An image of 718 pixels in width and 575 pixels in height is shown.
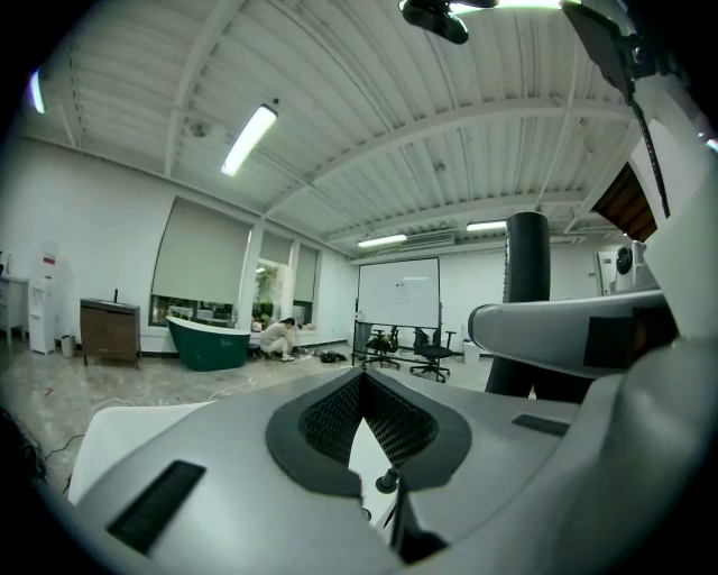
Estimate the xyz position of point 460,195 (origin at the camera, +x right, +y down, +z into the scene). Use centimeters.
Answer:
(153.9, -141.9, 227.9)

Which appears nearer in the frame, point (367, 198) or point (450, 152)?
point (450, 152)

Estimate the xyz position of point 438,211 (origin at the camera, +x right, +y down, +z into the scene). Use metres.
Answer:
(1.289, -1.274, 2.641)

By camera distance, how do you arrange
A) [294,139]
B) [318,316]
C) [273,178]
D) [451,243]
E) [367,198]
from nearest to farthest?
1. [294,139]
2. [273,178]
3. [367,198]
4. [451,243]
5. [318,316]

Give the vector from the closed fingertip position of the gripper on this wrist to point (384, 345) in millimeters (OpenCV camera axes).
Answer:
(327, 895, 2476)

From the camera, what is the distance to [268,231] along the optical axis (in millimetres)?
3122

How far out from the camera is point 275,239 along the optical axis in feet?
10.713

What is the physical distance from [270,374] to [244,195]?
2.934 m

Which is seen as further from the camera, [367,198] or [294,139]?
[367,198]

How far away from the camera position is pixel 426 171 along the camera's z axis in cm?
190.7

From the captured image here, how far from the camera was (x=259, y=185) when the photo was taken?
2207 mm

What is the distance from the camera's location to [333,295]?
453.4 centimetres

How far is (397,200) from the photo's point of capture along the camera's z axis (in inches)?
103.02

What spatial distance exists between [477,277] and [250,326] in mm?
4815

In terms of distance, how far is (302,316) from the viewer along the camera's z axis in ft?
13.073

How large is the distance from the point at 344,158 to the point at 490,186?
2.115 meters

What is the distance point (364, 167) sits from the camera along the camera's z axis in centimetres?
196.0

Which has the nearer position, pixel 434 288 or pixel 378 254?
pixel 434 288

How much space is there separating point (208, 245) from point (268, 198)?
1334mm

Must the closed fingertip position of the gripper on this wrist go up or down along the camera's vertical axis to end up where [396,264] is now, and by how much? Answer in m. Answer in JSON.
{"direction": "up", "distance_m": 0.337}

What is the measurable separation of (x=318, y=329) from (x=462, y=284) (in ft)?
11.886

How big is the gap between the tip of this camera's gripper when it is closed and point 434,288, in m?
1.995

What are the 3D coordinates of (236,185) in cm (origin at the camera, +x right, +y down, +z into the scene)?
(-204.9, -161.4, 212.2)

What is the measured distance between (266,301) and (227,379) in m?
1.842

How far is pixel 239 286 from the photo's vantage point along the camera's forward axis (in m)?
2.749

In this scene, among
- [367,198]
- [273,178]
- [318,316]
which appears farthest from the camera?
[318,316]

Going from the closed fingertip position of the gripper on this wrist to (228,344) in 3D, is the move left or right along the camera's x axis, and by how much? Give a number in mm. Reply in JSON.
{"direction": "left", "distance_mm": 1816}
